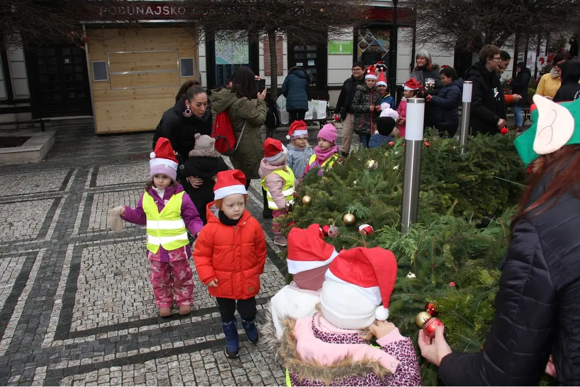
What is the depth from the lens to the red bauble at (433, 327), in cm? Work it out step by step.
Opposite edges: (438, 318), (425, 335)
True size across the line of sight ≈ 8.3 cm
Apparent size = √((438 − 425)² + (335 − 318)²) = 21 px
Focal length ≈ 500 px
Distance from the camera = focal length × true size / apparent size = 500 × 8.3 / 21 = 197.6 cm
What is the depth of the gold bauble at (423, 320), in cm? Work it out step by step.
Opposite edges: (429, 313), (417, 326)
True size across the line of sight ≈ 7.4 cm
Apparent size = √((429 − 417)² + (326 − 313)²) = 18 px
Distance from the camera = focal length × true size / apparent size = 500 × 7.4 / 18 = 205.6 cm
